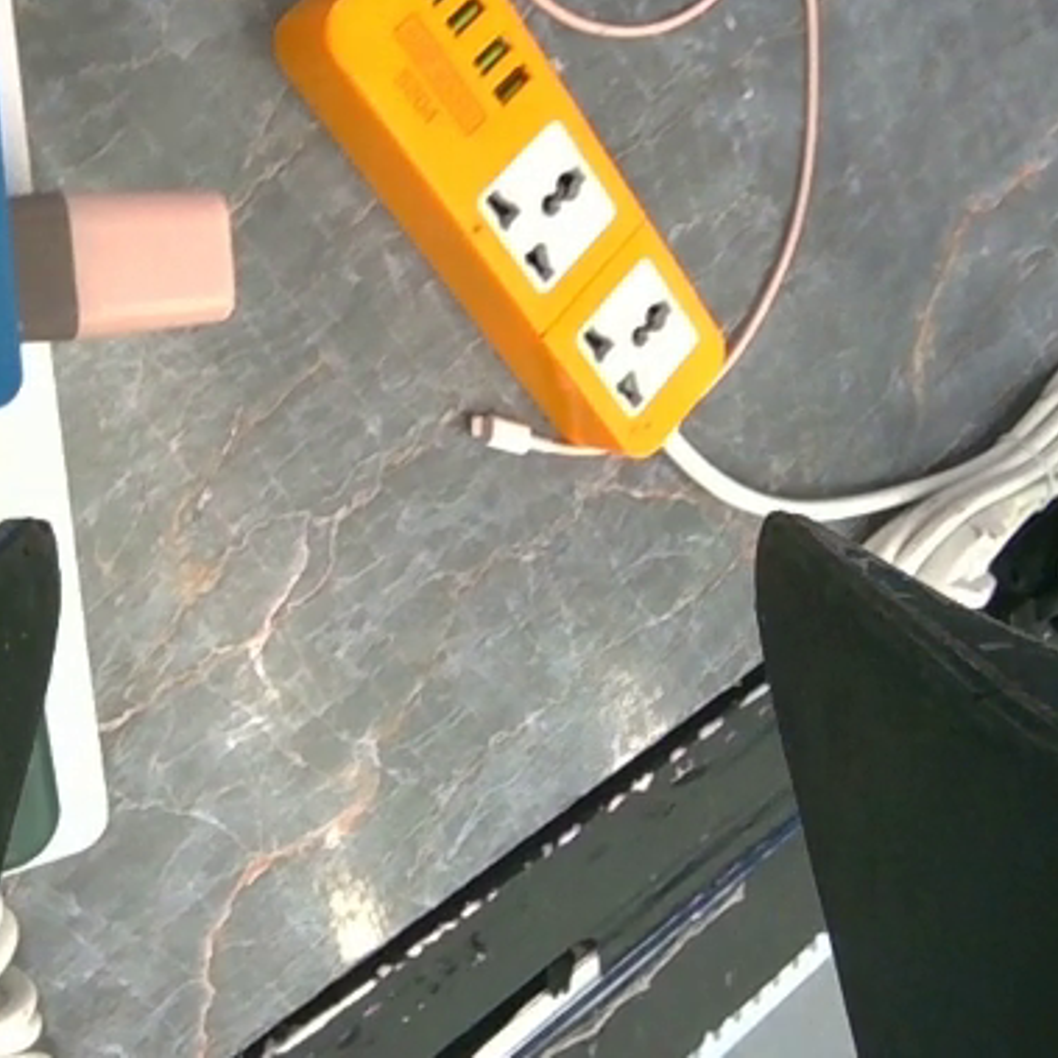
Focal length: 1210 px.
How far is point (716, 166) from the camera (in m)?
0.40
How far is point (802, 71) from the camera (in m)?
0.41
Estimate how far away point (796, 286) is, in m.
0.42
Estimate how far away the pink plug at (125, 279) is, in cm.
21.8
